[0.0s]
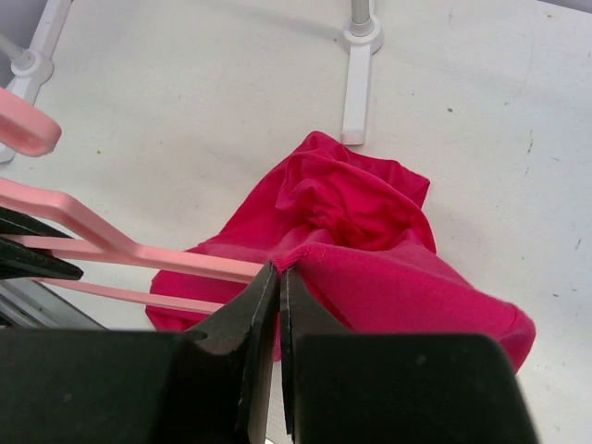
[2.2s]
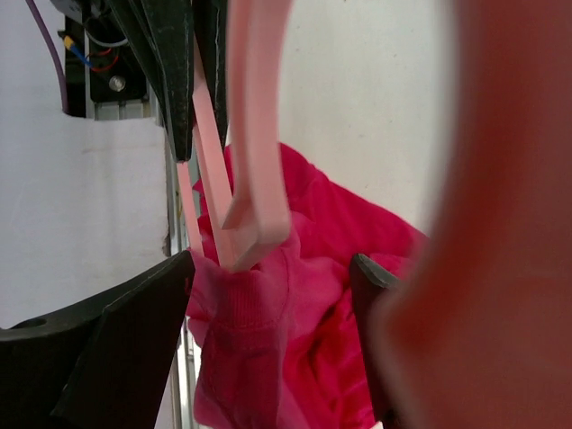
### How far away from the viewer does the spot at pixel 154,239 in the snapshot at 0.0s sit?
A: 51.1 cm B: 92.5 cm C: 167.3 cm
A

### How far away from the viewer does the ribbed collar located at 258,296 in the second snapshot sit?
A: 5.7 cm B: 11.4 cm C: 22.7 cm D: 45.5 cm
B

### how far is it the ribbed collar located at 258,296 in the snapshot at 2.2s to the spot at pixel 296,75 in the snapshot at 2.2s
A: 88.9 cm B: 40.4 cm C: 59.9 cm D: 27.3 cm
B

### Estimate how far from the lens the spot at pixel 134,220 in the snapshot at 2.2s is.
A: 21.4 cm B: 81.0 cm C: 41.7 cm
C

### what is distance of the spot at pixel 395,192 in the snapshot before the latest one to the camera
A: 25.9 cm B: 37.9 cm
B

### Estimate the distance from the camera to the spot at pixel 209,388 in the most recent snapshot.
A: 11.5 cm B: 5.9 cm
A

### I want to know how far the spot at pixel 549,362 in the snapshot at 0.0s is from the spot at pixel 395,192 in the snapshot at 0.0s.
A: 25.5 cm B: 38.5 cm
A

